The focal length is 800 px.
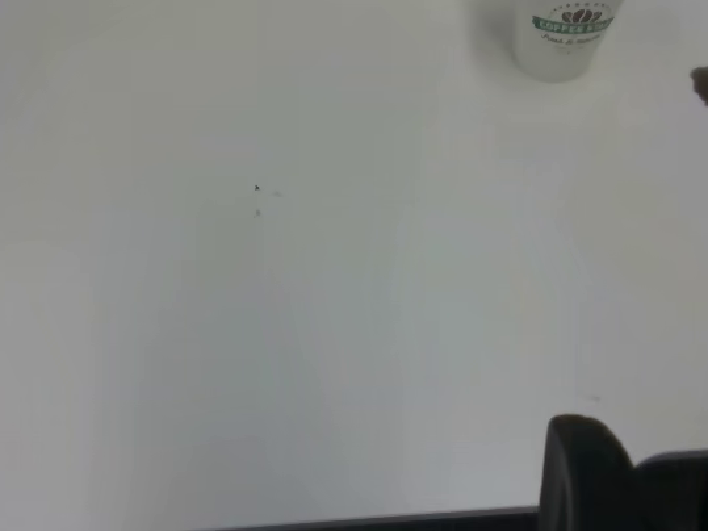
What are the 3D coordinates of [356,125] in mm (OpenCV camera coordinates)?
(2, -104, 602)

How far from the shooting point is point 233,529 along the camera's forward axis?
1.545 feet

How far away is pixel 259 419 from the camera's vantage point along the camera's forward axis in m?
0.50

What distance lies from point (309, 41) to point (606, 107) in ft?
0.76

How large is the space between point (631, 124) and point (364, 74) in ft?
0.66

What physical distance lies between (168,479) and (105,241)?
6.87 inches

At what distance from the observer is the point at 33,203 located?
57.2 cm

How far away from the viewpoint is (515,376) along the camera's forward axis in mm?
510

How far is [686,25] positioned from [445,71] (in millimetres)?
194

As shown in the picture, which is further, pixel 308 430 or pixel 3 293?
pixel 3 293

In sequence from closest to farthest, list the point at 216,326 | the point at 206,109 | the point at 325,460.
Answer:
1. the point at 325,460
2. the point at 216,326
3. the point at 206,109

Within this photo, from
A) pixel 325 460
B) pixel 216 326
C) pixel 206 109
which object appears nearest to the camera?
pixel 325 460

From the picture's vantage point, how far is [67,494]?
0.48 meters

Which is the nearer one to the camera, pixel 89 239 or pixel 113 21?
pixel 89 239

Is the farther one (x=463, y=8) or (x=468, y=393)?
(x=463, y=8)

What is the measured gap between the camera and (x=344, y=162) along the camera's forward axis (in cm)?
58.7

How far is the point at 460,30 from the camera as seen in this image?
64.3cm

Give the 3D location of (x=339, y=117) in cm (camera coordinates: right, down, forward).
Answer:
(-1.1, -11.1, 60.5)

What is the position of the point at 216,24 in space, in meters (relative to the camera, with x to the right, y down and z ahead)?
(-0.109, -0.191, 0.648)

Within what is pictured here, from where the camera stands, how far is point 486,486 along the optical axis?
18.84 inches

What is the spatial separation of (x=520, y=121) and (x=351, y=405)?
252mm

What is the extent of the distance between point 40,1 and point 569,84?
16.68 inches

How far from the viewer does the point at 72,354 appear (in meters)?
0.52
